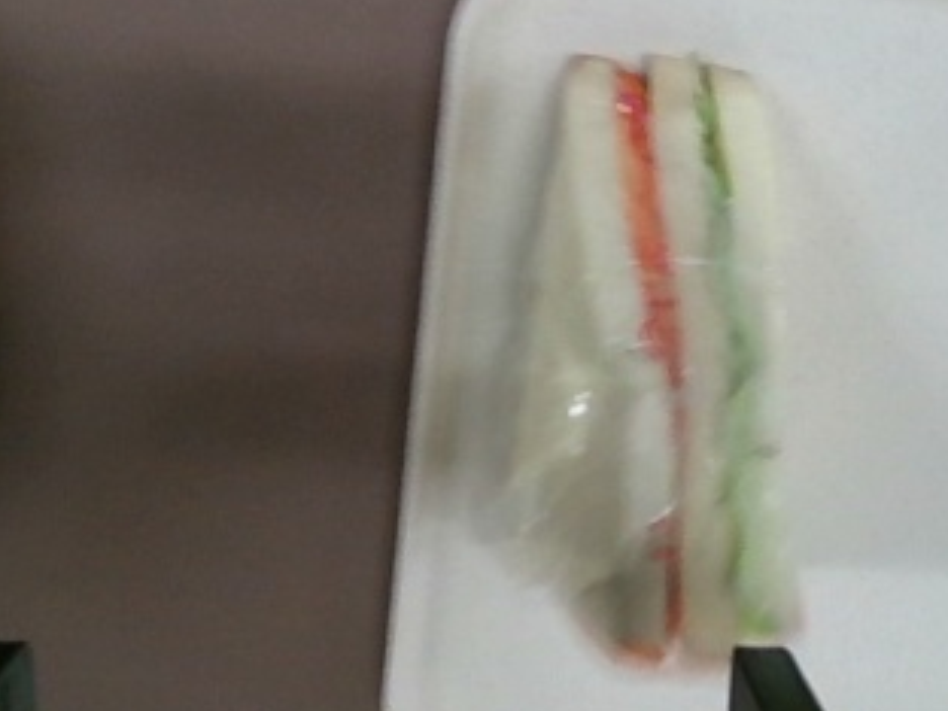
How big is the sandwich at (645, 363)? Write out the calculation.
True size ≈ 14.4 cm
Edges: (635, 72), (657, 661)
Size in pixels = √((657 - 635)² + (661 - 72)²) = 589 px
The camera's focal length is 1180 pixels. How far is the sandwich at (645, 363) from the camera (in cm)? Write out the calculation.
Depth = focal length · true size / size in pixels = 1180 · 14.4 / 589 = 28.8 cm
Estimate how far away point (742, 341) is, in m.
0.286
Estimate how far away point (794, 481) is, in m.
0.335
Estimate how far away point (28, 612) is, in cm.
38.0
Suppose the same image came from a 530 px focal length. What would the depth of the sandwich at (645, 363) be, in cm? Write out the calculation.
Depth = focal length · true size / size in pixels = 530 · 14.4 / 589 = 13.0 cm
